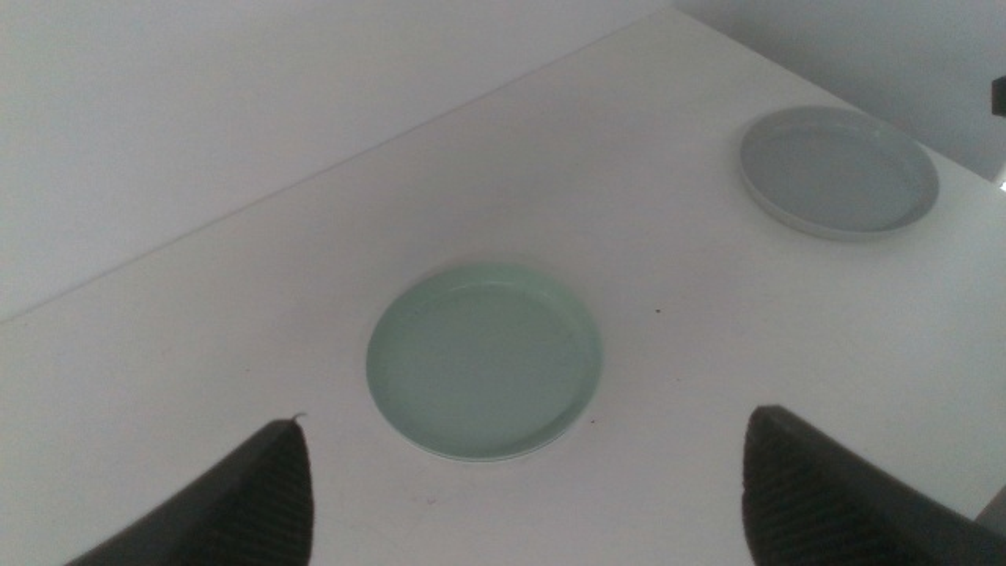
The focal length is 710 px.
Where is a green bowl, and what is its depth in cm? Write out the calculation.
Pixel: (483, 360)
Endpoints: (367, 361), (601, 361)
Size in the image = 601 − 367 = 234 px
True size ≈ 18.5 cm
Distance from the camera = focal length × true size ÷ size in the image = 710 × 18.5 ÷ 234 = 56.1 cm
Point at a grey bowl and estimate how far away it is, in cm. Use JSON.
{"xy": [838, 167], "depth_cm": 69.8}
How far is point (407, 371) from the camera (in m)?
0.566
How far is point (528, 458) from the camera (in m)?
0.521
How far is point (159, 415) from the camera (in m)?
0.556
